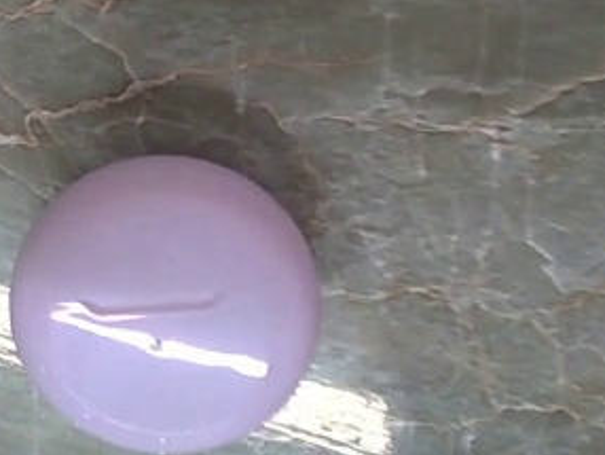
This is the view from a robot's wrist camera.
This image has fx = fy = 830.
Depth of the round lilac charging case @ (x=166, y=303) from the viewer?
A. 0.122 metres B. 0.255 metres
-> A
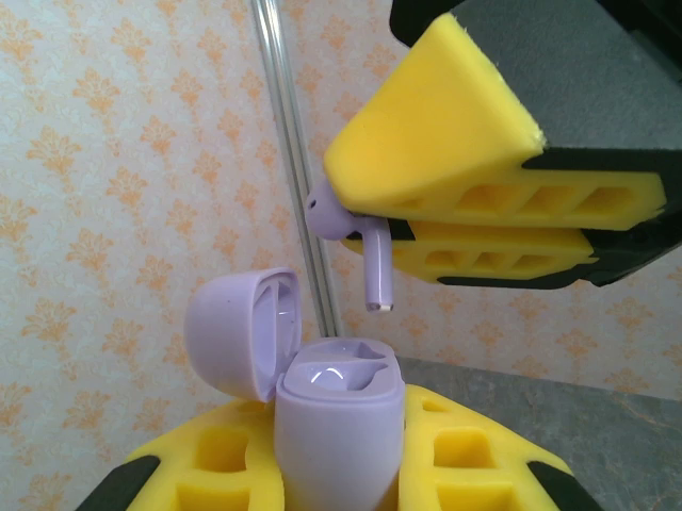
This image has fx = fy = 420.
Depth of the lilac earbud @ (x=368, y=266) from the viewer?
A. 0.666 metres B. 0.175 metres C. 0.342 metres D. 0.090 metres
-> D
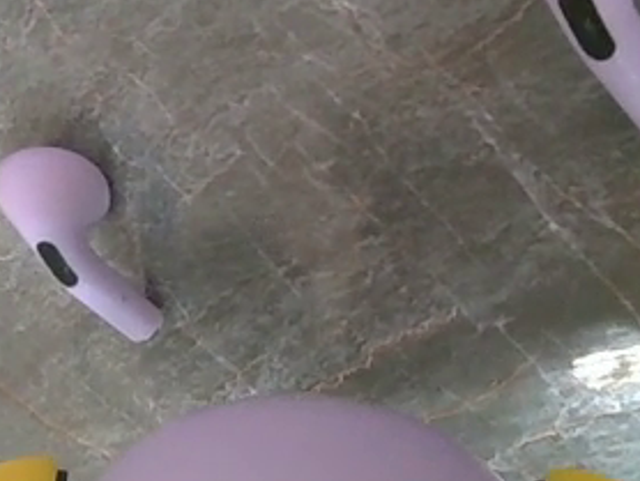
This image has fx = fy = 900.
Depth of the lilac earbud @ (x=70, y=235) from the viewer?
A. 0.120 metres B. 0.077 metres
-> A
